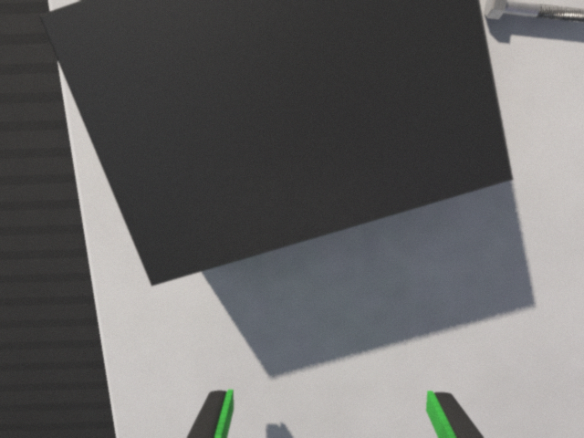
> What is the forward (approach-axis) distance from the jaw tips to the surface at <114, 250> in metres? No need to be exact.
0.02 m
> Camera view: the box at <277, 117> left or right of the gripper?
left
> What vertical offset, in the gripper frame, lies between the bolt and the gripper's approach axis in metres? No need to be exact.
up 0.12 m
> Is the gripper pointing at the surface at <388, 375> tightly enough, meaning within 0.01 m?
no
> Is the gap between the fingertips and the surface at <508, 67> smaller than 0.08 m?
no
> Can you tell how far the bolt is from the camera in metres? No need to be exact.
0.13 m
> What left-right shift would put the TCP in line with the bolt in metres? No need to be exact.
right 0.06 m
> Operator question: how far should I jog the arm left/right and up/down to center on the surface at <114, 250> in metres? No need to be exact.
left 0.08 m, up 0.05 m
